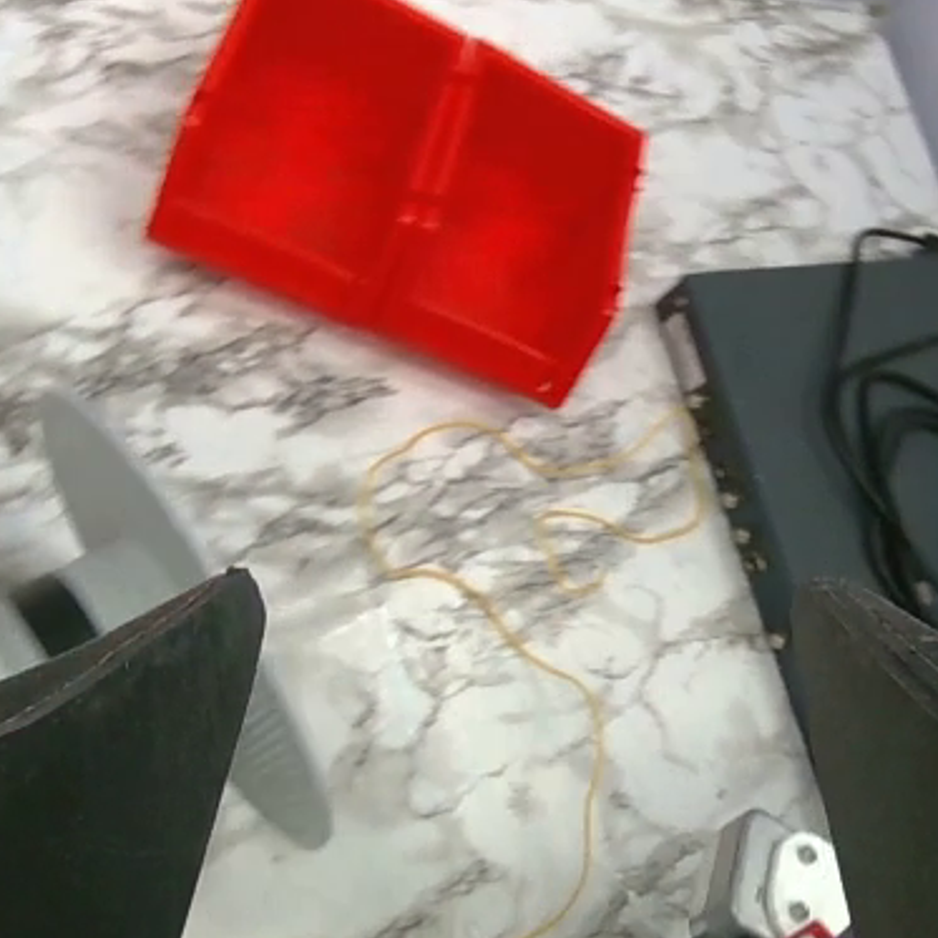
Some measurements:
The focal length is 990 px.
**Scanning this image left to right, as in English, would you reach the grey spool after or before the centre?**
before

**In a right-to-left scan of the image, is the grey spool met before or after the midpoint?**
after

